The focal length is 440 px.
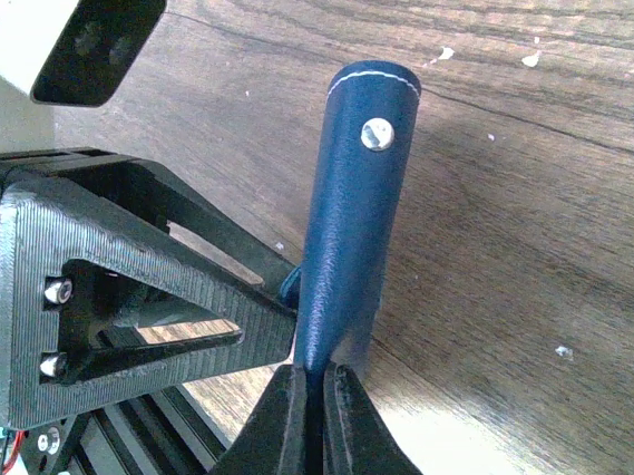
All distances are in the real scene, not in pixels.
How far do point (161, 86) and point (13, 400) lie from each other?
0.768ft

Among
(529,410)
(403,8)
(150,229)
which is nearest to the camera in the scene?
(150,229)

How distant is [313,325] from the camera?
0.295ft

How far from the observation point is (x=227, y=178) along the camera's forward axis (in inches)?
9.29

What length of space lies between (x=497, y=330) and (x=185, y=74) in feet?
0.780

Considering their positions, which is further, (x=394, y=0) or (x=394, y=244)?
(x=394, y=0)

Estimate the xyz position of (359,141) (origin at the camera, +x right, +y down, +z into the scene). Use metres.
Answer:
(0.009, -0.020, 0.090)

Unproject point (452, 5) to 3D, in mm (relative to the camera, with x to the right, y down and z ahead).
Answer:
(56, -97, 180)

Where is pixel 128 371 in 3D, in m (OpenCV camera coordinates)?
(-0.052, 0.037, 0.118)

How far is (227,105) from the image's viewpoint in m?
0.248

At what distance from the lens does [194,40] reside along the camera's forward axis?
27.8cm

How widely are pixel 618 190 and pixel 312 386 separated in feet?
0.379

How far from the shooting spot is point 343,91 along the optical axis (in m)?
0.093

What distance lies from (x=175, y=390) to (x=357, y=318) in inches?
7.17

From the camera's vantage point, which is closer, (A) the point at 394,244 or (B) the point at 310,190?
(A) the point at 394,244

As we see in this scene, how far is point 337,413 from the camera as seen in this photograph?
2.88 inches

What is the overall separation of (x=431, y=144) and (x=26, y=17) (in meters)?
0.137

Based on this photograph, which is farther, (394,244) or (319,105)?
(319,105)

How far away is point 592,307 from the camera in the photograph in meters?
0.134

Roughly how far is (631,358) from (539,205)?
2.08 inches

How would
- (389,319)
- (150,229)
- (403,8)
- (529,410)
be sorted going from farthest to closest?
(403,8), (389,319), (529,410), (150,229)

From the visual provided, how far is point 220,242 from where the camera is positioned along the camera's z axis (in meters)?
0.160

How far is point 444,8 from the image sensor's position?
0.597 ft
